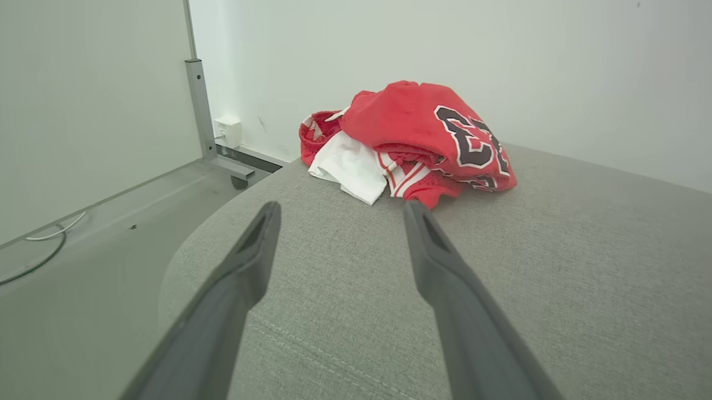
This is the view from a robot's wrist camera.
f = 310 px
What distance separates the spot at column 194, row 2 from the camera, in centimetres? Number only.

86.3

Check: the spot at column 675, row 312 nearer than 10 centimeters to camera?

no

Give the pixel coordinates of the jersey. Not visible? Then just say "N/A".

column 415, row 135

